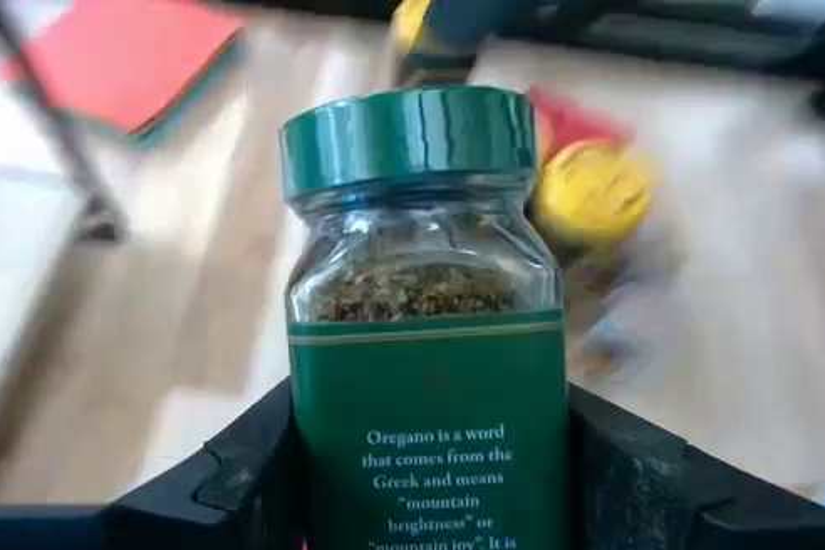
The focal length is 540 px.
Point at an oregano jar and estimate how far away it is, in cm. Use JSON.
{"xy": [423, 319], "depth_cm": 7.8}
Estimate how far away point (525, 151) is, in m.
0.08
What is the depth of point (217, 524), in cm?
5.3
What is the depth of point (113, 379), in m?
0.29
